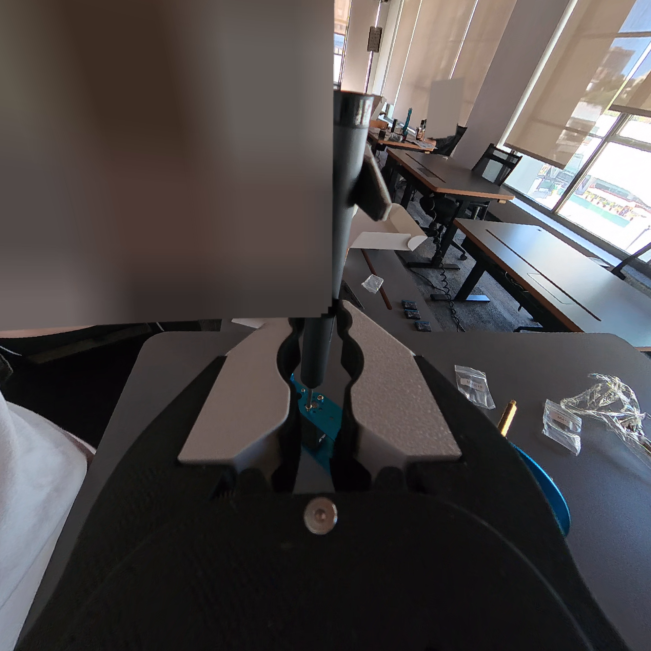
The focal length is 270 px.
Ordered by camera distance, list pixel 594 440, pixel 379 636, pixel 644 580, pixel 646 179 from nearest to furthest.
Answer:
1. pixel 379 636
2. pixel 644 580
3. pixel 594 440
4. pixel 646 179

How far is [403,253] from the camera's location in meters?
2.893

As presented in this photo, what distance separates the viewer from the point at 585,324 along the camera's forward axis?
1185mm

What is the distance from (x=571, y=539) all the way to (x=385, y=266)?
1.110 m

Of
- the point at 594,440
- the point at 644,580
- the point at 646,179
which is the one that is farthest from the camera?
the point at 646,179

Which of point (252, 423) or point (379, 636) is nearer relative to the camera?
point (379, 636)

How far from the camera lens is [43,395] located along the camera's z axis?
84.3 centimetres

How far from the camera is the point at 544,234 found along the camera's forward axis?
1.997m

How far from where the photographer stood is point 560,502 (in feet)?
0.523

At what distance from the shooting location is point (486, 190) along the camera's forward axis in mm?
2271

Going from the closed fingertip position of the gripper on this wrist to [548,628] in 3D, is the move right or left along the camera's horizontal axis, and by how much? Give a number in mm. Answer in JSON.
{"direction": "right", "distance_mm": 33}

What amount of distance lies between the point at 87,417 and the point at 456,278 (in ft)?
9.261

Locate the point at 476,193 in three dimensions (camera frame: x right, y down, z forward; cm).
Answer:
(120.1, -105.2, 217.6)

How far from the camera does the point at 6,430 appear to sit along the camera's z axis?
19.5 cm

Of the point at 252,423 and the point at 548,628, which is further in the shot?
the point at 252,423

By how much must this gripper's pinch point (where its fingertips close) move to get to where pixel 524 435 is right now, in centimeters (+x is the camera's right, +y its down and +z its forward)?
(22.7, 13.8, 15.7)

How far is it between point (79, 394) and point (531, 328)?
2.646 meters

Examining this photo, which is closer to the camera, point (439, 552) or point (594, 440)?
point (439, 552)

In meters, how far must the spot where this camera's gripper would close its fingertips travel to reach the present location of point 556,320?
1.551

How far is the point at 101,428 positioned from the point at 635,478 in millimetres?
1121

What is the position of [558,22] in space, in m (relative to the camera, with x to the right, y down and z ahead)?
(2.653, -3.457, 3.113)

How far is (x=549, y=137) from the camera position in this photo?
3385 millimetres

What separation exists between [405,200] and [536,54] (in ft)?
8.223

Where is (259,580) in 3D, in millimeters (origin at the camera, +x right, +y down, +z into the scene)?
(-10, 40, 43)

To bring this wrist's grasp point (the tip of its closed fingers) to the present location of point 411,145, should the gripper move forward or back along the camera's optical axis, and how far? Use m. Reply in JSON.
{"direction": "forward", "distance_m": 3.101}

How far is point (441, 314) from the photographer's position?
7.150ft

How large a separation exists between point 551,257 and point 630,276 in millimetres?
683
